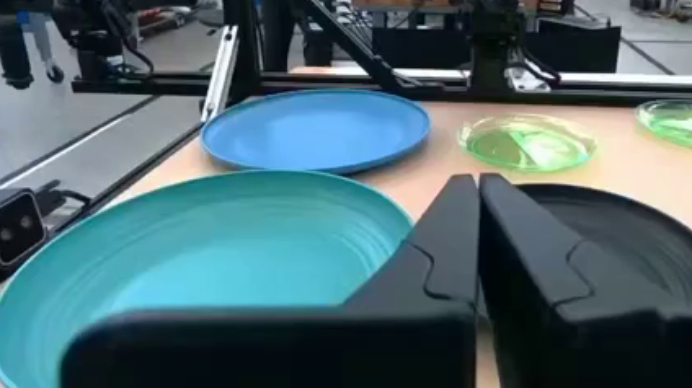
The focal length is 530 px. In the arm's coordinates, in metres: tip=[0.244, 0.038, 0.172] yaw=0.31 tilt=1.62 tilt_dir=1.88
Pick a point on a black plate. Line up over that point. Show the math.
Black plate: pixel (652, 242)
Where the gripper would land: below the picture
Error right in the picture ≈ 0.166 m
Error up in the picture ≈ 0.261 m
Picture right, in the arm's axes = (cos(yaw), sin(yaw)) = (cos(0.31), sin(0.31)) = (0.952, 0.305)
Picture up, in the arm's axes = (-sin(yaw), cos(yaw)) = (-0.305, 0.952)
Move = error right × picture right + error up × picture up = 0.166 × (0.952, 0.305) + 0.261 × (-0.305, 0.952) = (0.078, 0.299) m
Goal = tip + move = (0.244, 0.038) + (0.078, 0.299) = (0.322, 0.337) m
Distance to move = √(0.078² + 0.299²) = 0.309 m
Lined up to begin with (within 0.02 m)? 0.309 ≥ 0.02, so no
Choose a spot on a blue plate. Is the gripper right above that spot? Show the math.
Blue plate: pixel (245, 237)
Where the gripper would land: below the picture
Error right in the picture ≈ -0.151 m
Error up in the picture ≈ 0.282 m
Picture right, in the arm's axes = (cos(yaw), sin(yaw)) = (cos(0.31), sin(0.31)) = (0.952, 0.305)
Picture up, in the arm's axes = (-sin(yaw), cos(yaw)) = (-0.305, 0.952)
Move = error right × picture right + error up × picture up = -0.151 × (0.952, 0.305) + 0.282 × (-0.305, 0.952) = (-0.230, 0.222) m
Goal = tip + move = (0.244, 0.038) + (-0.230, 0.222) = (0.014, 0.260) m
Distance to move = √((-0.230)² + 0.222²) = 0.320 m
Lined up (within 0.02 m)? 0.320 ≥ 0.02, so no
